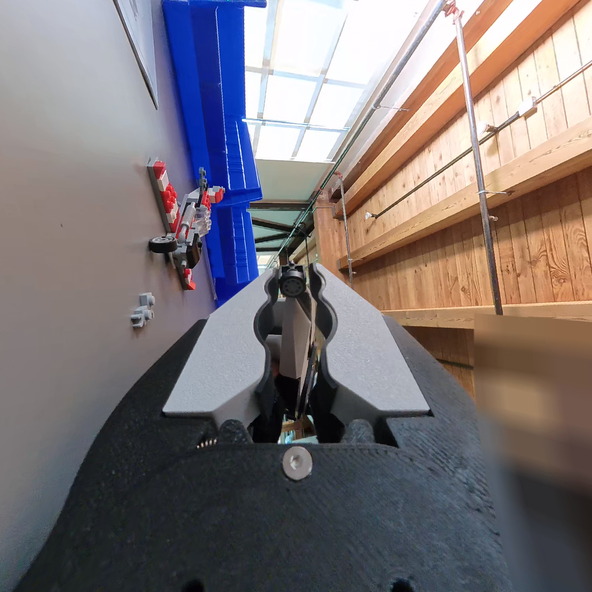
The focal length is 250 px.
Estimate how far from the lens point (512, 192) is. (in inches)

84.7 in.

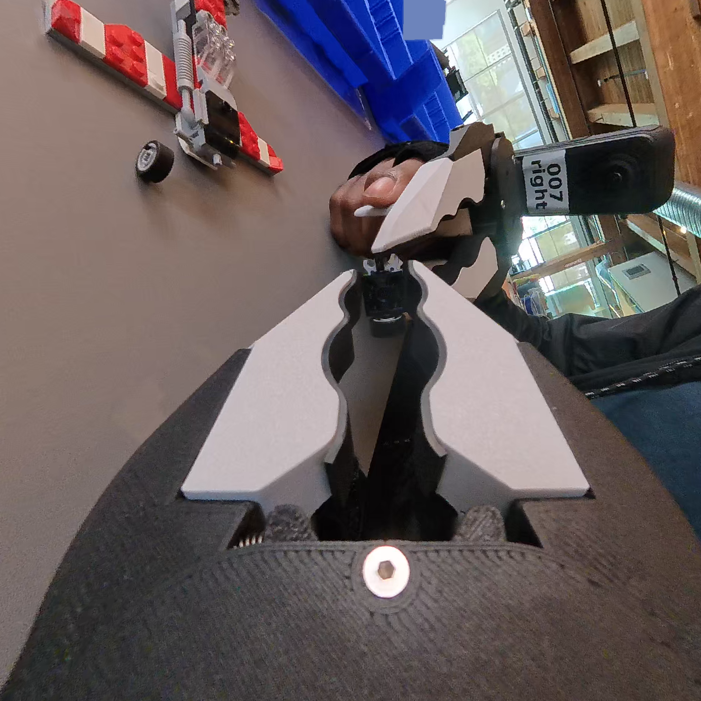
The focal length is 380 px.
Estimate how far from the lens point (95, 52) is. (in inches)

5.6 in.

